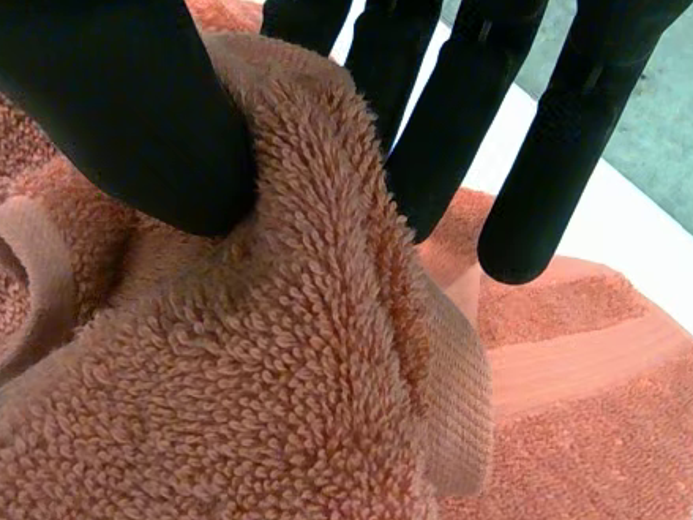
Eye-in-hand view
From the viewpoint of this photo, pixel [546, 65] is 62.8 centimeters away.
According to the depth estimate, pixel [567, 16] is 60.6 centimeters from the camera.
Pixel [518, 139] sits 51.4 centimeters from the camera.
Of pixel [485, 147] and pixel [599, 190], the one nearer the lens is pixel [485, 147].
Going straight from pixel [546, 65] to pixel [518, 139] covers 16.1 centimeters.
